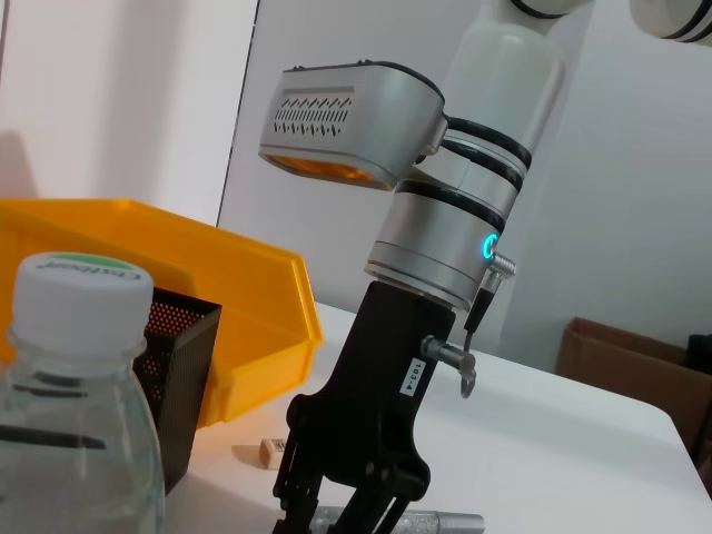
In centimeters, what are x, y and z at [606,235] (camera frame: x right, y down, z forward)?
(99.6, -13.5, 263.6)

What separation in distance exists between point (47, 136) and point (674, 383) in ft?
7.370

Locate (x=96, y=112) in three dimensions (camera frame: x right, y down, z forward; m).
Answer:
(-0.230, -0.144, 0.624)

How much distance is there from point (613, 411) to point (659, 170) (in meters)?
2.105

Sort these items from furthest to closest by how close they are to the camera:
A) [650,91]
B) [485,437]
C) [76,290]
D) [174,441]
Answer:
[650,91] → [485,437] → [174,441] → [76,290]

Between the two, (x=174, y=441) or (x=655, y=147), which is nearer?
(x=174, y=441)

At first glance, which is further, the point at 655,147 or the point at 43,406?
the point at 655,147

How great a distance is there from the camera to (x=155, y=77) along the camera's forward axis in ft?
2.285

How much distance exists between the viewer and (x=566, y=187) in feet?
8.659

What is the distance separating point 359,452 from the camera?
31.6 centimetres

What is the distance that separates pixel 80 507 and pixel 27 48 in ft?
1.522

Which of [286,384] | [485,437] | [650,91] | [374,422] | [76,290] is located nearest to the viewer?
[76,290]

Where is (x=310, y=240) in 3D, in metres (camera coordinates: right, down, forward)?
(-0.050, -0.039, 0.898)

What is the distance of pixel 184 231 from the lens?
1.858 ft

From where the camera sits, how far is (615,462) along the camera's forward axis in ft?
1.936

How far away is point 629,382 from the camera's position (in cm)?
234.8

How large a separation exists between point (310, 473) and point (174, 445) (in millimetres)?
90

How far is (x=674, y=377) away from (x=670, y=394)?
59 mm

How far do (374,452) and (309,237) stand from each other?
602 mm

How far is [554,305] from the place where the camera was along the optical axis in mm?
2723

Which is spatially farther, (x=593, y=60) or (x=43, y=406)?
(x=593, y=60)

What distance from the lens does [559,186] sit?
8.680 ft

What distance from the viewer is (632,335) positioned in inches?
104.63
